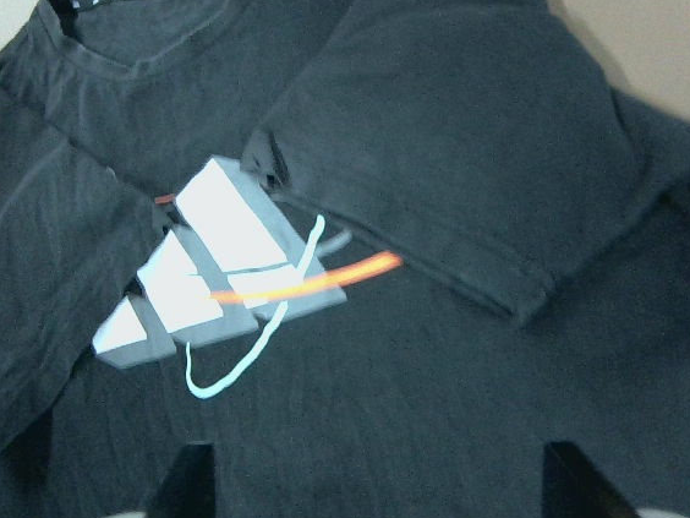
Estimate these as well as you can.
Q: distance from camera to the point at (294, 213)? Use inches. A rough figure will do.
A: Around 12 inches.
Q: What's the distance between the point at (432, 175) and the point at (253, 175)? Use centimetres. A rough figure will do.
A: About 11 centimetres apart.
